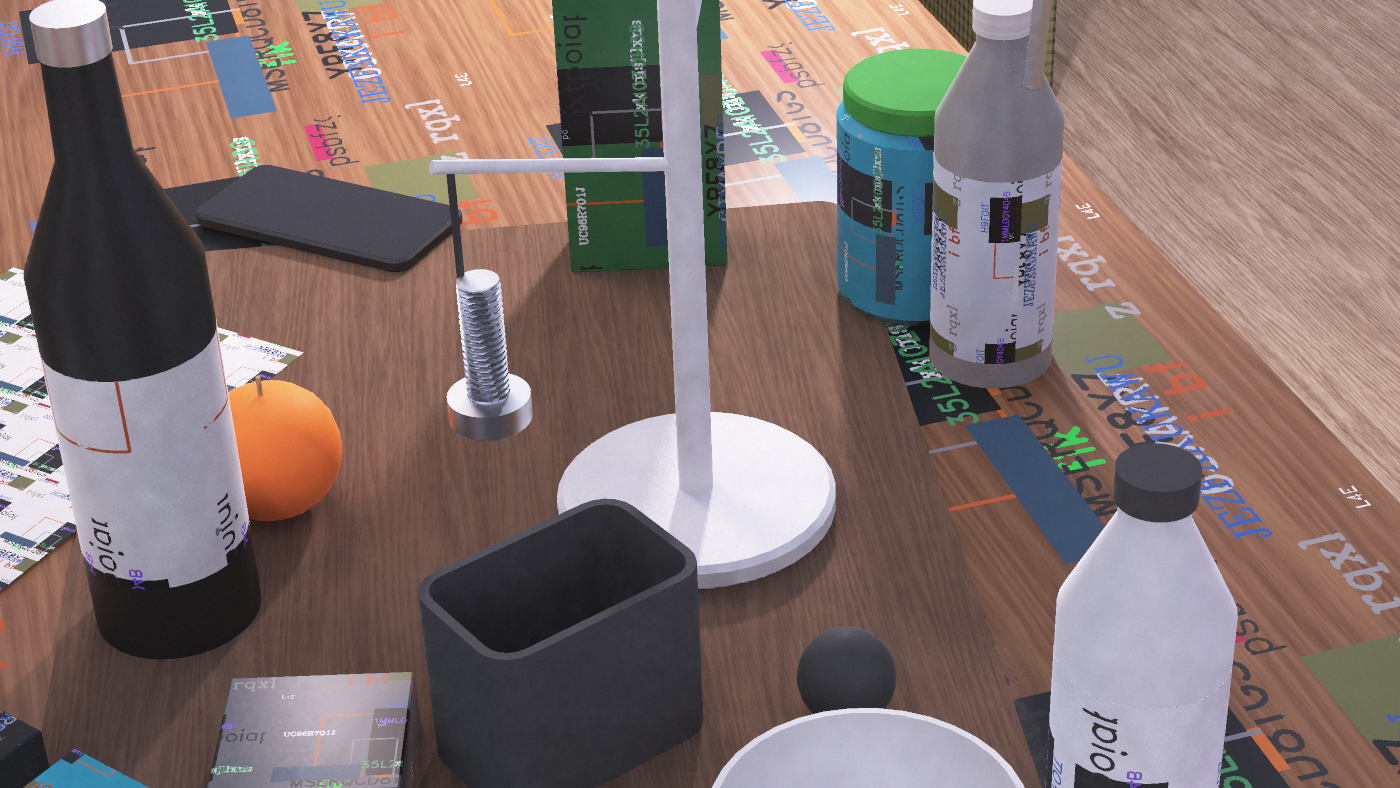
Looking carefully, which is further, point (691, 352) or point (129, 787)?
point (691, 352)

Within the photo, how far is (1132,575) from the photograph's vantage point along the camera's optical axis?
33.77 inches

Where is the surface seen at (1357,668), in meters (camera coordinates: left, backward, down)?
(-0.290, -1.078, 0.121)

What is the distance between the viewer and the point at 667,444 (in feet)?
3.986

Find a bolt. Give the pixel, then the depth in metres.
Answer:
(487, 378), 1.086 metres

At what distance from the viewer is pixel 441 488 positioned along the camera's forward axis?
1.214 meters

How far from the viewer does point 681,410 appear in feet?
3.784

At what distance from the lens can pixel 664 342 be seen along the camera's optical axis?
4.340ft

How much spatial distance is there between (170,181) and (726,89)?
0.359m

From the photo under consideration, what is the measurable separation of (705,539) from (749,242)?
0.308 metres

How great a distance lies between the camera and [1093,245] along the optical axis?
1.399 m

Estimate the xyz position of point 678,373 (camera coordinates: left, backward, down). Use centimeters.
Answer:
(1.0, -114.3, -1.0)

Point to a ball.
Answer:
(846,671)

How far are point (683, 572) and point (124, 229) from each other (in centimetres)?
27.0

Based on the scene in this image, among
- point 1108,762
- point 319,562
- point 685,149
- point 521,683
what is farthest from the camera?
point 319,562

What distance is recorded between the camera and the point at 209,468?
1070 millimetres

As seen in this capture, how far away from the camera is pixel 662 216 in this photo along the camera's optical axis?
137.1 centimetres

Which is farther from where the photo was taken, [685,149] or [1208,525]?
[1208,525]

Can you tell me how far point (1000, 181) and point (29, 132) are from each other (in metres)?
0.683
